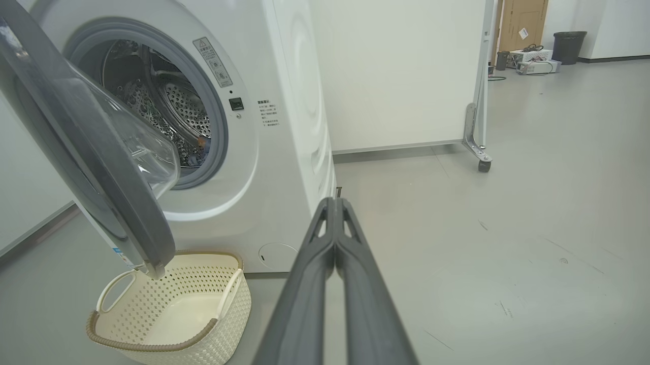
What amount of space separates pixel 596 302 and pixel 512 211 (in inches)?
12.07

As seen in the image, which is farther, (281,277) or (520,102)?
(520,102)

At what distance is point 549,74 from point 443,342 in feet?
8.347

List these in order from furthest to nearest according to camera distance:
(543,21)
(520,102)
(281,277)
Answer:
(543,21) > (520,102) > (281,277)

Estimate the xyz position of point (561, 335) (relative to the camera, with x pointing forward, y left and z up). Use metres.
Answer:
(0.439, -0.445, -0.289)

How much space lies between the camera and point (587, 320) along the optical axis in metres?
0.450

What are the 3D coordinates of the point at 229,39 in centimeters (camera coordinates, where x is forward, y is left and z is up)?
(36.2, 13.7, 20.6)

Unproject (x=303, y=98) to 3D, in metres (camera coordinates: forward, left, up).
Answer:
(0.518, 0.040, 0.171)

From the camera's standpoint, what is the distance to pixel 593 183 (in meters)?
0.782

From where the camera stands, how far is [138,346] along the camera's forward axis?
1.290 ft

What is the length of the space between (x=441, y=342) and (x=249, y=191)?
0.472 metres

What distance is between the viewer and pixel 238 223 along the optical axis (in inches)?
21.77

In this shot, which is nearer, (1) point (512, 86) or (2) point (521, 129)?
(2) point (521, 129)

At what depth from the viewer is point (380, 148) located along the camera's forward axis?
1082mm

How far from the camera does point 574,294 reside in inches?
19.56

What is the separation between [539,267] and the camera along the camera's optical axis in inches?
22.28

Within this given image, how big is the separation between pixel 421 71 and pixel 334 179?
50.8 cm

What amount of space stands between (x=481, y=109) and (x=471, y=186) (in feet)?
1.116

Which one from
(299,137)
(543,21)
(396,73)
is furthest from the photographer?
(543,21)

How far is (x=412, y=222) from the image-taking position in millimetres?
760

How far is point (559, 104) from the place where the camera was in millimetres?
1406

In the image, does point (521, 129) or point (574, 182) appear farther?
point (521, 129)

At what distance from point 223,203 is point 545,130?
4.708ft
